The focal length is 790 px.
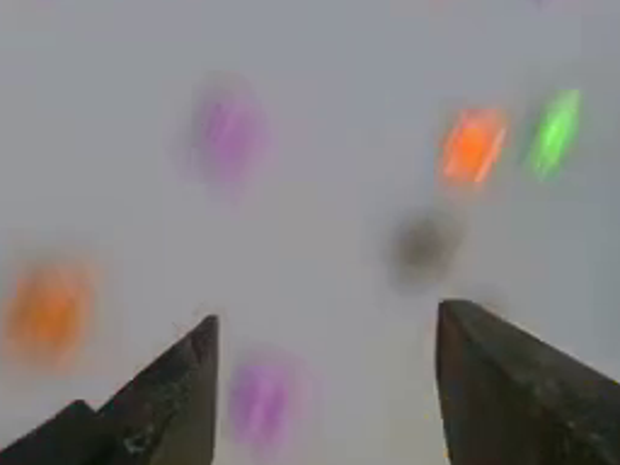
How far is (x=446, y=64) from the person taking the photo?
361mm

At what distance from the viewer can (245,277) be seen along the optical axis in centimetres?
27.6

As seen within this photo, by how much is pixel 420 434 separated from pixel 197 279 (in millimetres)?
110

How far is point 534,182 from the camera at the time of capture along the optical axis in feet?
1.24

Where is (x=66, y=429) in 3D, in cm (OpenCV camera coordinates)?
(-2.2, 1.8, 6.9)

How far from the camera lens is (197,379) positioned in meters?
0.09

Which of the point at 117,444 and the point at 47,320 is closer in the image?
the point at 117,444

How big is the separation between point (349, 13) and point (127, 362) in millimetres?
177

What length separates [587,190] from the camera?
1.325 ft

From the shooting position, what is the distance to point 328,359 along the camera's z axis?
28.9 centimetres

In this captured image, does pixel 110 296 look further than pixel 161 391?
Yes

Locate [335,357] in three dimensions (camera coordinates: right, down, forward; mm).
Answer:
(8, 46, 292)

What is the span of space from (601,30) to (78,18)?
0.30m

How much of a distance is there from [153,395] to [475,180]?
297 millimetres

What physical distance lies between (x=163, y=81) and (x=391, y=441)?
157 millimetres

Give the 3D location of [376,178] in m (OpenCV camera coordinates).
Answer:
(0.026, -0.022, 0.322)

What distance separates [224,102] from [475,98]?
5.39 inches

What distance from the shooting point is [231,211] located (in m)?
0.28

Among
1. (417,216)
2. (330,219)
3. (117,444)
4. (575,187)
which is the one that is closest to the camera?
(117,444)

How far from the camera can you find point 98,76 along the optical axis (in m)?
0.26

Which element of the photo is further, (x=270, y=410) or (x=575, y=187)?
(x=575, y=187)

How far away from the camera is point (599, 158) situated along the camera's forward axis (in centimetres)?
41.5

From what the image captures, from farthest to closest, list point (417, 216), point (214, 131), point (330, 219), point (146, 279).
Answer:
point (417, 216) > point (330, 219) > point (214, 131) > point (146, 279)
